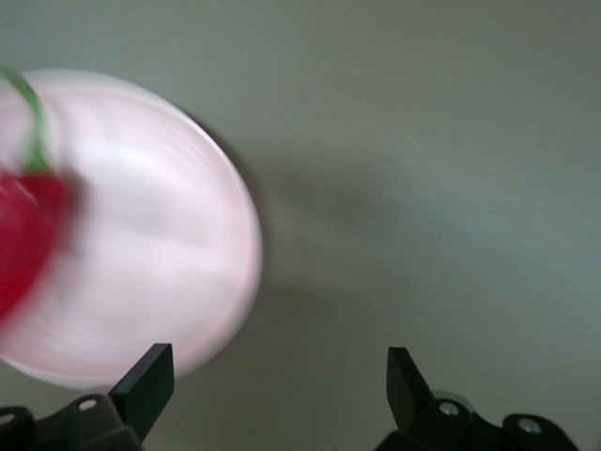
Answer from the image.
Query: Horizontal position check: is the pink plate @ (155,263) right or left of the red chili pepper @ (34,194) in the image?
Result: Right.
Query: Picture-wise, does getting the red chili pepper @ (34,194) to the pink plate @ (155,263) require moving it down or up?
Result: Down.
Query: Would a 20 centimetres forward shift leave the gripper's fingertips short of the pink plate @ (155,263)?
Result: No.
